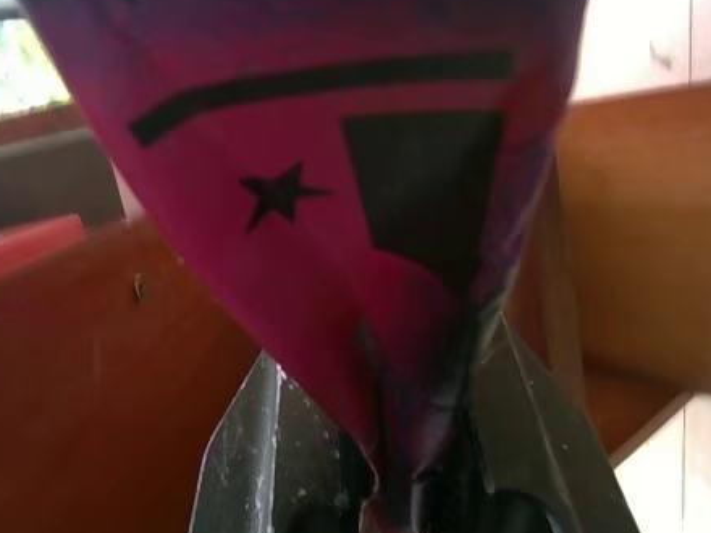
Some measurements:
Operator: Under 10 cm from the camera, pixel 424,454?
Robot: Yes
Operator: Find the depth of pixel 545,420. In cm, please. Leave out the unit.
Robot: 6.9
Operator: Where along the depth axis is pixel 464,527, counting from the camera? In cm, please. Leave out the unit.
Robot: 6.6
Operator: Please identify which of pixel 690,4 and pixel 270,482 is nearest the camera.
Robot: pixel 270,482
